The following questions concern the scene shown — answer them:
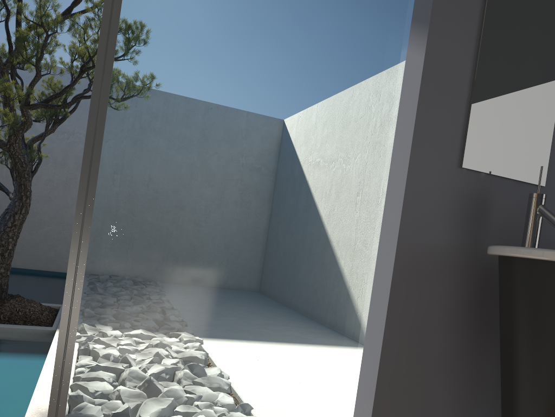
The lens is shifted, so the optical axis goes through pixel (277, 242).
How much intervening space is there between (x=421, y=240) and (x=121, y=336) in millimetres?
921

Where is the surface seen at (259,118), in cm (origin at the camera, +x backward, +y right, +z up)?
(-139, -5, 36)

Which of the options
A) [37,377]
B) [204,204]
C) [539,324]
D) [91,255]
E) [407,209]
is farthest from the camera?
[37,377]

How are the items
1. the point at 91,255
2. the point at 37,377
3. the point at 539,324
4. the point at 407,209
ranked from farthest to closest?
the point at 37,377
the point at 407,209
the point at 91,255
the point at 539,324

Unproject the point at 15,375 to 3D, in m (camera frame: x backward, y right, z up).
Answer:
(-2.66, -1.45, -0.73)

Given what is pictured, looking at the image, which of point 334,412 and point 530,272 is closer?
point 530,272

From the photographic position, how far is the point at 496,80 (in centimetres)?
152

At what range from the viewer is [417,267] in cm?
147

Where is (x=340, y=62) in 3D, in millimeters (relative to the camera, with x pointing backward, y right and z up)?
(-1466, 191, 551)

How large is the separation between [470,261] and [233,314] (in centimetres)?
78

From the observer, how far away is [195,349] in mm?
1369

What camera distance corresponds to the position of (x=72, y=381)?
4.13 ft

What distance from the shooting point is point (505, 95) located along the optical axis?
1.54m

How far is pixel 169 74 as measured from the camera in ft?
4.25

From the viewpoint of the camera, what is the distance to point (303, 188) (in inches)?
57.1

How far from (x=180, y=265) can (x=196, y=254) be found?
53mm

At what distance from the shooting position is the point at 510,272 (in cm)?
120

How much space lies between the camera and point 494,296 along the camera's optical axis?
1587 mm

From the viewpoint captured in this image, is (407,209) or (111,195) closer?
(111,195)

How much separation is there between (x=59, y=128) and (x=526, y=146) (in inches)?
249

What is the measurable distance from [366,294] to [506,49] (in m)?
0.90

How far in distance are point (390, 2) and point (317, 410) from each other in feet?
4.28
